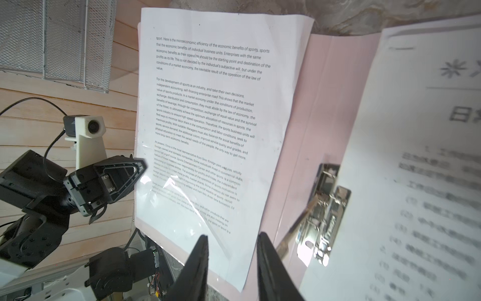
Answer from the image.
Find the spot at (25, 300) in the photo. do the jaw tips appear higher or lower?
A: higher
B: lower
A
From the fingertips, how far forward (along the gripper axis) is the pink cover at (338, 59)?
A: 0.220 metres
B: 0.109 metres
B
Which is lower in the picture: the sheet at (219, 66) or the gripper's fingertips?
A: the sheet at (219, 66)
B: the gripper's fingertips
B
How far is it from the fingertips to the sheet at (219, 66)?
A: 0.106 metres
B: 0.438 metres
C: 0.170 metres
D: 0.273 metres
C
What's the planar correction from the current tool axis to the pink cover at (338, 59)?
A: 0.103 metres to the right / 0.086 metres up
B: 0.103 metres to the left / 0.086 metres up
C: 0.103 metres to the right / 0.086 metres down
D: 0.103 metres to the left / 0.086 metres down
A
